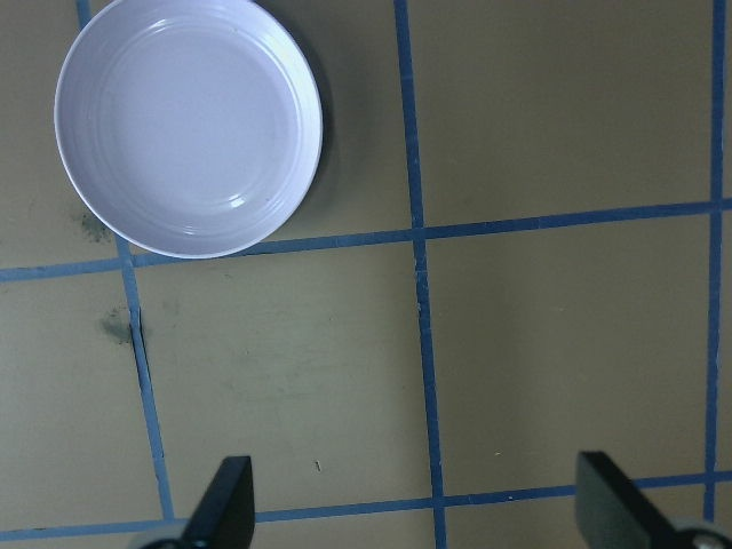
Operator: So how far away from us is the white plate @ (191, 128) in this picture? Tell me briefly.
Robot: From the viewpoint of this photo, the white plate @ (191, 128) is 411 millimetres away.
